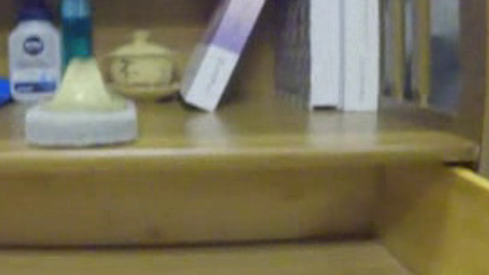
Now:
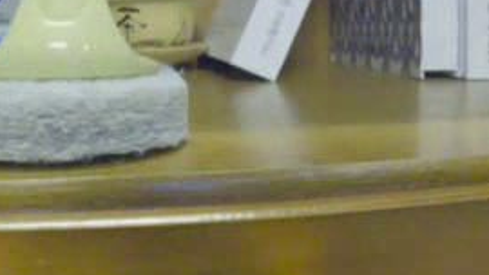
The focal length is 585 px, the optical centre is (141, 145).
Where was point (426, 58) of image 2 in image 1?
[314, 98]
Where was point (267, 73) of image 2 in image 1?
[208, 107]
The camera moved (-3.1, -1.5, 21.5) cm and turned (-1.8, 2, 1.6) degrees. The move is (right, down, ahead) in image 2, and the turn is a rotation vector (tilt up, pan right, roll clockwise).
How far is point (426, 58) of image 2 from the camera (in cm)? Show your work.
In image 1: (314, 98)
Lens distortion: too large to triangulate
Depth by eye: about 32.2 cm
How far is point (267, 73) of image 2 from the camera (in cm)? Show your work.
In image 1: (208, 107)
Lens distortion: too large to triangulate
Depth by eye: about 32.8 cm
